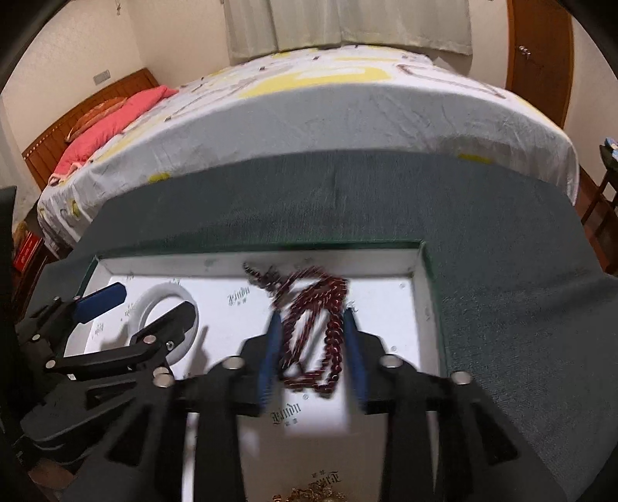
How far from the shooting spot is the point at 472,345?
0.120 meters

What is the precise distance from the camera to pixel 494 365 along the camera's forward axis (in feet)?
0.353

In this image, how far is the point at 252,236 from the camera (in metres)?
0.227

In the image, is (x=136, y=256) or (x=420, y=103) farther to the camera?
(x=420, y=103)

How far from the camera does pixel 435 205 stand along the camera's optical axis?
8.36 inches

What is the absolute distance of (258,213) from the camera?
247 mm

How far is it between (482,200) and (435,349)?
19.7cm

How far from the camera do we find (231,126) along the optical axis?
31.8cm

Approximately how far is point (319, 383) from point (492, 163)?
371mm

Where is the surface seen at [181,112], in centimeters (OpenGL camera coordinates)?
(-31.6, 35.4, -42.7)

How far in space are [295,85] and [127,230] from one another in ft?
1.142

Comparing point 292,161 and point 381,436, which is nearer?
point 381,436

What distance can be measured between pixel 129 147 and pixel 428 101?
59.1 centimetres

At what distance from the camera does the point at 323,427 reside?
109 mm

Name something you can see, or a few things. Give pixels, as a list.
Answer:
- dark red bead string (313, 340)

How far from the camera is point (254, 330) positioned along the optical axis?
0.498 feet

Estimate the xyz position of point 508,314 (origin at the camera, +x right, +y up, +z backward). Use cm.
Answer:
(14.2, -4.0, -12.5)

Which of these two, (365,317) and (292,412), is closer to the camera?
(292,412)
